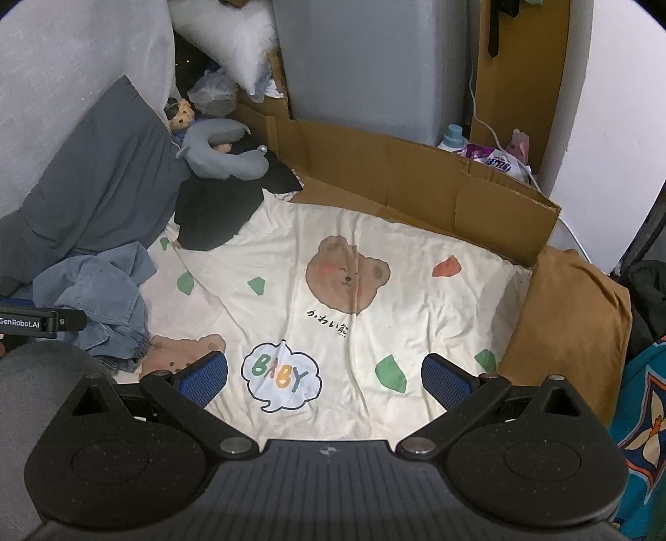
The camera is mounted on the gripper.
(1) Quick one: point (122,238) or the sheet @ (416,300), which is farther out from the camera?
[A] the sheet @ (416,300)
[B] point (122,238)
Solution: B
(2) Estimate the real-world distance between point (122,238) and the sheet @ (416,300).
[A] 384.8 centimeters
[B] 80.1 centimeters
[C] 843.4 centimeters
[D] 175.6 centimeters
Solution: B
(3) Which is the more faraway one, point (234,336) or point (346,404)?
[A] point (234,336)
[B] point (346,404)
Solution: A
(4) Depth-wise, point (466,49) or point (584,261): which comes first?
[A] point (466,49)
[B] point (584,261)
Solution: B
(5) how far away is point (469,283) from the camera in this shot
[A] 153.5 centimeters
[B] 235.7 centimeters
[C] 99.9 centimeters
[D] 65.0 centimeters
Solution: D
